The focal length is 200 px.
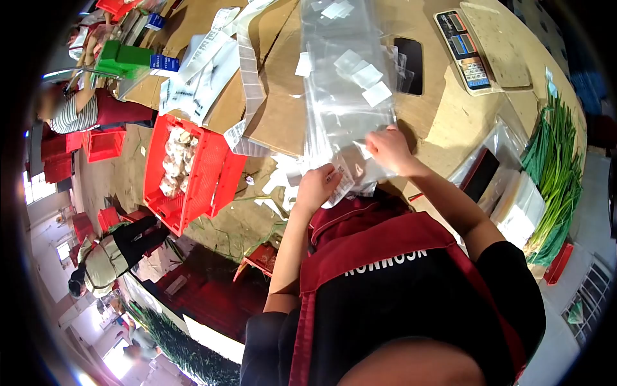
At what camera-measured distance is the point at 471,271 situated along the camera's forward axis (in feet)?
0.548

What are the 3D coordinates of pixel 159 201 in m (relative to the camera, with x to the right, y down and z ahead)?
(-1.098, 0.052, 0.976)

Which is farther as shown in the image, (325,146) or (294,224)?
(325,146)

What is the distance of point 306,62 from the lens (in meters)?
0.424

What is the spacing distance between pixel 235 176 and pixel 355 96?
1.203m

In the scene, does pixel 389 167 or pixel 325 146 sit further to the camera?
pixel 325 146

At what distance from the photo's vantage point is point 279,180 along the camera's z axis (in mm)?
1399

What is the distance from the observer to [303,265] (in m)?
0.310

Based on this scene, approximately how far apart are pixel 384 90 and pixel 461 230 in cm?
35.0

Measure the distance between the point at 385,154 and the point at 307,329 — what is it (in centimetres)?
35.3

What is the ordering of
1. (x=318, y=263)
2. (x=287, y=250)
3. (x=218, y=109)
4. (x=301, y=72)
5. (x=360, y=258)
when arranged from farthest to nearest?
1. (x=218, y=109)
2. (x=301, y=72)
3. (x=287, y=250)
4. (x=318, y=263)
5. (x=360, y=258)

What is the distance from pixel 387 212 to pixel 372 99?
0.868 feet

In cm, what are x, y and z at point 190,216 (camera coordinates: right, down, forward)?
(-77.9, 13.8, 95.7)

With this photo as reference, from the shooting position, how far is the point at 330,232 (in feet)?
1.501

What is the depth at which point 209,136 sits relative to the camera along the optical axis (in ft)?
2.684

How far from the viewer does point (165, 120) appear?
78.1 centimetres

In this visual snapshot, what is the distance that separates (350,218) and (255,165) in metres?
1.179

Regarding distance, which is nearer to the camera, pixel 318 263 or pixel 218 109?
pixel 318 263

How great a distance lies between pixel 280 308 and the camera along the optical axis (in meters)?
0.302

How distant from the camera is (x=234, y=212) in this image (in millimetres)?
1577

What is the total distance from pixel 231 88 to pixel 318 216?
44.5 cm

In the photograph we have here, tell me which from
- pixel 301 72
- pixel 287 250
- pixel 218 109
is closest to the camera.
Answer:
pixel 287 250

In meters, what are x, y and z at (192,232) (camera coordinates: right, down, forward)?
(-1.370, 0.407, 1.698)
